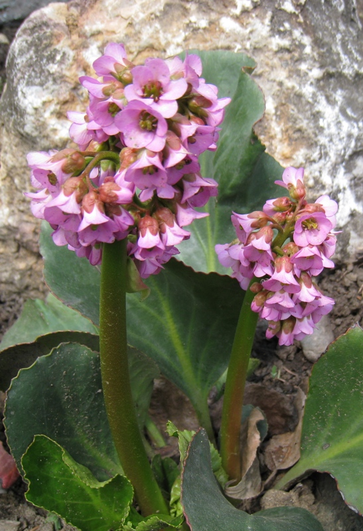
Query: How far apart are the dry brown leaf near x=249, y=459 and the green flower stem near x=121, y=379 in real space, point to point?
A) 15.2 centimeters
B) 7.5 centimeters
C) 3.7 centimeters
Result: A
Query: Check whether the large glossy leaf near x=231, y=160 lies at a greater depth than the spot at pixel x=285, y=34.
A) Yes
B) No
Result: B
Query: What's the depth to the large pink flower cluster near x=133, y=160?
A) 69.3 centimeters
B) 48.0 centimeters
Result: B
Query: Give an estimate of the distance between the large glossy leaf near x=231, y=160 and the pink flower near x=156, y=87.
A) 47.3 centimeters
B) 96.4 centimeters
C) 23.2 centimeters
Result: C
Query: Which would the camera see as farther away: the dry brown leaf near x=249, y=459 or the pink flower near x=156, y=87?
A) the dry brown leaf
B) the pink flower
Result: A
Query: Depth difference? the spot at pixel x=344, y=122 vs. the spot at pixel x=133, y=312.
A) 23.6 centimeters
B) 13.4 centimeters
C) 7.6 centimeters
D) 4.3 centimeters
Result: B
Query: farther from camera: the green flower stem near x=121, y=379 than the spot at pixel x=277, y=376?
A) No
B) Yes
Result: A
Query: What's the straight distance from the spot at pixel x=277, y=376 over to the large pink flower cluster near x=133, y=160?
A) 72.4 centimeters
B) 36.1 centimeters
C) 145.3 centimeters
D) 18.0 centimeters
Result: B
